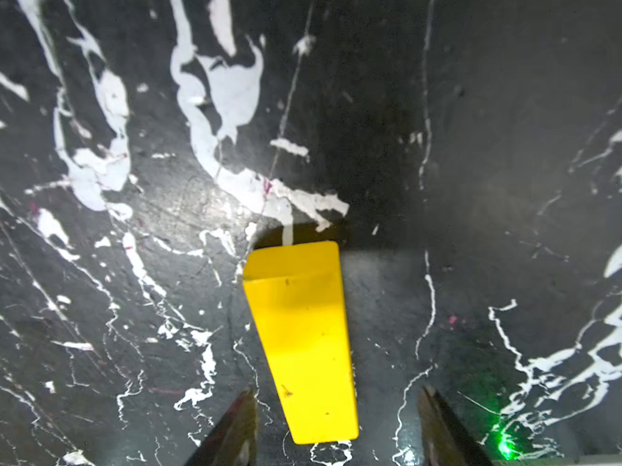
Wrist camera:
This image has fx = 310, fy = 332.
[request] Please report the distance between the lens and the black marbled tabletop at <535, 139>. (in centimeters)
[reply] 9.0 cm
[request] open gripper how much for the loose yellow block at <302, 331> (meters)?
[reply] 0.030 m
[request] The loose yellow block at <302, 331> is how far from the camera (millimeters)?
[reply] 103 mm
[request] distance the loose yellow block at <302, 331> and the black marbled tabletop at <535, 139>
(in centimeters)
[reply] 9.0 cm
